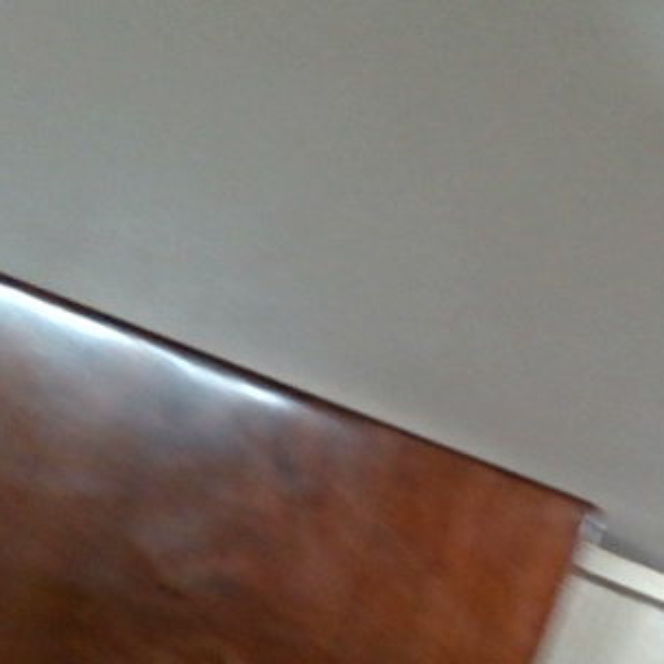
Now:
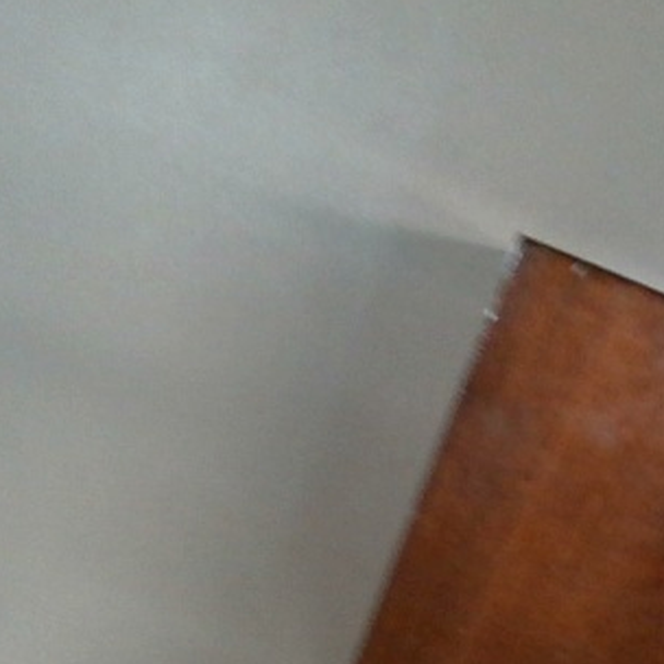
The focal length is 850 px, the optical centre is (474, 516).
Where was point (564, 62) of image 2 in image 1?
[202, 169]
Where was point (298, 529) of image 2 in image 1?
out of view
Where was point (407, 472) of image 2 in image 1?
hidden
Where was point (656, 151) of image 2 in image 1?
[293, 248]
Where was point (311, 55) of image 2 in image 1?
out of view
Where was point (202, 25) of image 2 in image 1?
out of view
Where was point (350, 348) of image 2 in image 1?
out of view
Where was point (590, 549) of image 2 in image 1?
out of view
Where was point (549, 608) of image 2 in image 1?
out of view
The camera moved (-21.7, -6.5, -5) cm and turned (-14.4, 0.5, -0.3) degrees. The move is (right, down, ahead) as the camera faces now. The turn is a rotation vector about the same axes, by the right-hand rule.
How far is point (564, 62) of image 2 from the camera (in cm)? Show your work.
Match in image 1: (202, 169)
Lens distortion: small
Without the rotation = (202, 169) rotated by (14.4, -0.5, 0.3) degrees = (154, -119)
Parallax in x = 154 - 564 = -410 px
Pixels from centre = 154 - 474 = -320 px
Depth = (focal length * move right - pixels from centre * move ahead) / parallax = (850 * (-21.7) - (-320) * (-5)) / (-410) = (-18445 - 1600) / (-410) = -20045 / (-410) = 48.9 cm
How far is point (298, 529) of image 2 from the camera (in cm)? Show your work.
Match in image 1: out of view, so can't triangulate
Depth: about 56.4 cm
